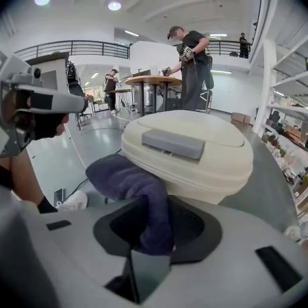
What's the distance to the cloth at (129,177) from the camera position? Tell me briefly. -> It's about 4.3 inches away.
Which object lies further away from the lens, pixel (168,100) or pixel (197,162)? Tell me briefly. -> I'd go with pixel (168,100).
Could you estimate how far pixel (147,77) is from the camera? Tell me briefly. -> It's roughly 37.7 inches from the lens.
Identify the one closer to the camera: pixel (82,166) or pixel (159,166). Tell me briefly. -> pixel (159,166)
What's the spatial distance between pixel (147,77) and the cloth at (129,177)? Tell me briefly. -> Best guess: 52.3 inches.
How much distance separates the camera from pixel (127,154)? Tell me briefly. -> Roughly 5.1 inches.
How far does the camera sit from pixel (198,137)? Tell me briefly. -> It's 3.6 inches away.
